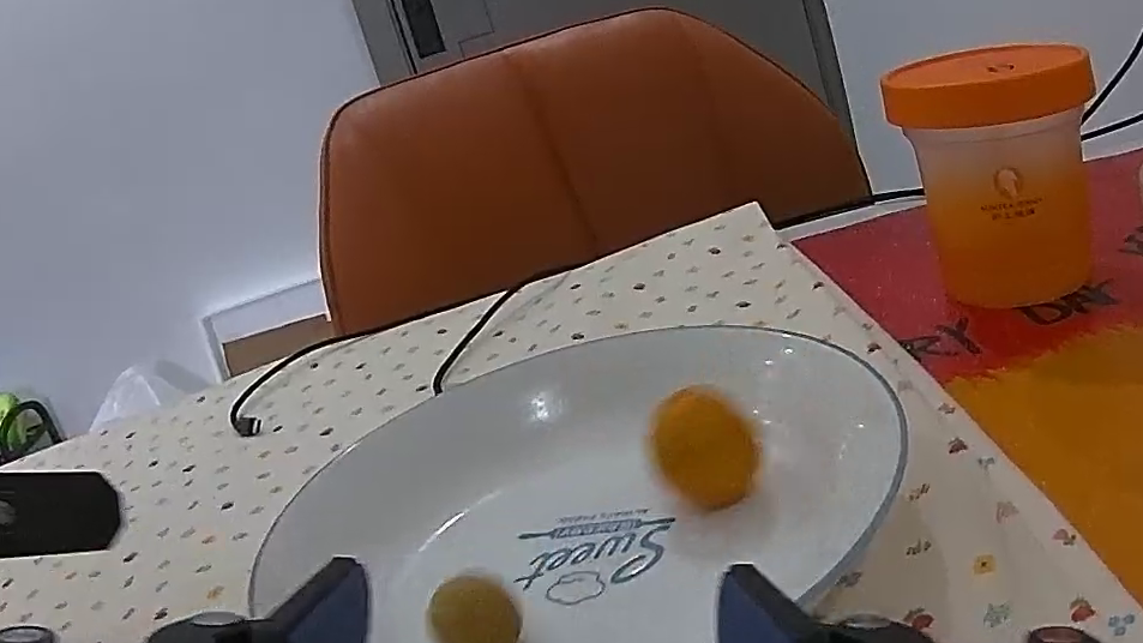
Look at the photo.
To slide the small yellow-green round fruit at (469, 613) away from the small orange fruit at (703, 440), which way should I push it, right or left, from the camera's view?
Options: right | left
left
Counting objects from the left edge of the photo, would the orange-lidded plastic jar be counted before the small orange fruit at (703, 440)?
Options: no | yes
no
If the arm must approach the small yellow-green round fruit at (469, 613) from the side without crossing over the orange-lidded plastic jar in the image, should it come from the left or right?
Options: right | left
left
